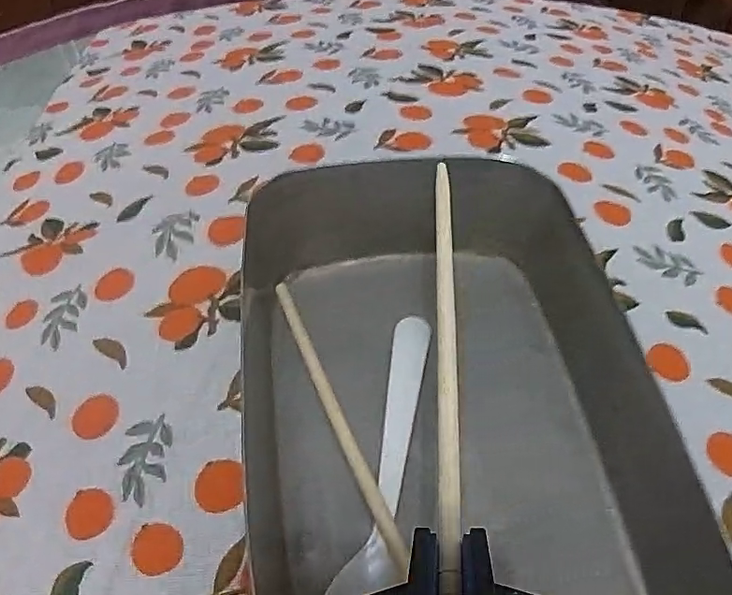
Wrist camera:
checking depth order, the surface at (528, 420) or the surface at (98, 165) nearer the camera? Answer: The surface at (528, 420).
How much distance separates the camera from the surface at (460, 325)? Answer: Roughly 9.3 inches.
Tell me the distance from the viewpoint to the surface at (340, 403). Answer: Roughly 8.3 inches.
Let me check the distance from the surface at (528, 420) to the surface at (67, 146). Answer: Roughly 13.9 inches.
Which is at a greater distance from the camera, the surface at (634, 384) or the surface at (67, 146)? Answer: The surface at (67, 146).
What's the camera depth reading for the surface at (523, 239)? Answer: Roughly 9.8 inches.
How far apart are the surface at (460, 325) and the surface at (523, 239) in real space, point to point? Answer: Roughly 2.0 inches.
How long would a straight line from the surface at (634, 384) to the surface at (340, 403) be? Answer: Roughly 4.1 inches.
